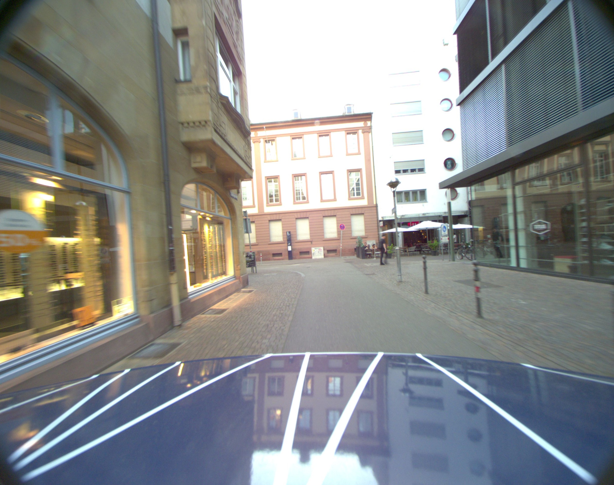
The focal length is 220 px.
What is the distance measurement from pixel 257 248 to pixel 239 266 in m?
14.1

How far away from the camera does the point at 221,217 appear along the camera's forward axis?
7.74 m

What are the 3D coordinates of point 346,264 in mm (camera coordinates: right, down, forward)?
(2657, 1386, 15071)

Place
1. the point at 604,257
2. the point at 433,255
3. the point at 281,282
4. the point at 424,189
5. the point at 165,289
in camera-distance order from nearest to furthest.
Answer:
the point at 165,289 < the point at 604,257 < the point at 281,282 < the point at 433,255 < the point at 424,189

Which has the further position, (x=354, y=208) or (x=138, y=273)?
(x=354, y=208)

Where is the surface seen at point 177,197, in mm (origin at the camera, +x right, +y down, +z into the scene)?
(-2753, -1005, 4531)

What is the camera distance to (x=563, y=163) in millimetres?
6353

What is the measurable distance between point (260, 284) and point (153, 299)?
18.5ft

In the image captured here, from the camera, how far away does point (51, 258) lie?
7.17 meters

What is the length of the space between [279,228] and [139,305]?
723 inches

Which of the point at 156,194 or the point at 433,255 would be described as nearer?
the point at 156,194

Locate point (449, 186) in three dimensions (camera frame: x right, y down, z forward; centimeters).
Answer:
(660, -274, 1011)

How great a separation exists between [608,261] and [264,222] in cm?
2024

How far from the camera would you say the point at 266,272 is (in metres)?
13.9

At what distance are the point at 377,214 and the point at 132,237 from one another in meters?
20.1

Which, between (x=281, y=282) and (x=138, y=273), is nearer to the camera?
(x=138, y=273)

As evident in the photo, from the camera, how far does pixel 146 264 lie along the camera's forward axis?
3.65 meters

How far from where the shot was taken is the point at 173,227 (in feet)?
14.4

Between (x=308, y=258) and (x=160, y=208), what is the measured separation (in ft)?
58.1

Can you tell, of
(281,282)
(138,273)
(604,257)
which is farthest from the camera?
(281,282)

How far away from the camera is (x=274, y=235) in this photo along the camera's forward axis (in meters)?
21.7

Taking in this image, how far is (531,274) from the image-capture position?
717 centimetres

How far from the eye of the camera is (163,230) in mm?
4129
